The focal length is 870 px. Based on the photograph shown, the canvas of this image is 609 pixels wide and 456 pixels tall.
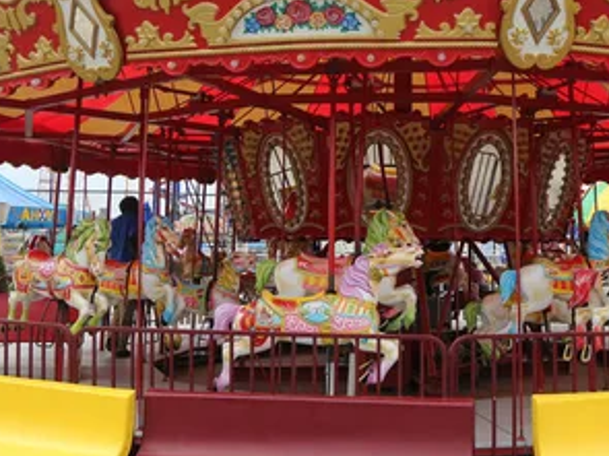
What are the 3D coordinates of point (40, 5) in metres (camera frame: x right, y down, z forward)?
(-1.65, -1.41, 5.57)

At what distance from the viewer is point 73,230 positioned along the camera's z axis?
8803 mm

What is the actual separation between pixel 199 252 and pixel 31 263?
203cm

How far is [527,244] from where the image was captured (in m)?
8.72

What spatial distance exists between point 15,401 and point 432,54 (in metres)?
3.09

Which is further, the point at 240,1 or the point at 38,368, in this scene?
the point at 38,368

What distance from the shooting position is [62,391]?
15.9 feet

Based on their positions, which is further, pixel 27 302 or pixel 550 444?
pixel 27 302

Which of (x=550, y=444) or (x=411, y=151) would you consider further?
(x=411, y=151)

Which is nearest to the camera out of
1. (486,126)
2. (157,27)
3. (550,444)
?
(550,444)

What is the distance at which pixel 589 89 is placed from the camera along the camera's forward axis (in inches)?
386

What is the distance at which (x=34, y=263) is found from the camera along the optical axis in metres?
7.76

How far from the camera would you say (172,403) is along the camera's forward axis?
469 cm

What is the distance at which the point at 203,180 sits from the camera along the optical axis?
13785 mm

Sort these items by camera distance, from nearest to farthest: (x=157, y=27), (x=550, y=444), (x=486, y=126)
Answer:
(x=550, y=444) → (x=157, y=27) → (x=486, y=126)

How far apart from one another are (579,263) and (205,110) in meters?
3.49

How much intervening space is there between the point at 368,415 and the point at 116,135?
762 cm

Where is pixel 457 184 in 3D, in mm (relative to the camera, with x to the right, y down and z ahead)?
(1321, -376, 7442)

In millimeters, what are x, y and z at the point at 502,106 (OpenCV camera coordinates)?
(1961, -1206, 8465)

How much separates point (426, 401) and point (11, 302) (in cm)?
486

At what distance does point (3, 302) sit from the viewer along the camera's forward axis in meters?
11.2

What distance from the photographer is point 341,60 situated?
6.21 meters

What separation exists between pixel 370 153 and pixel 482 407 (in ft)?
9.10
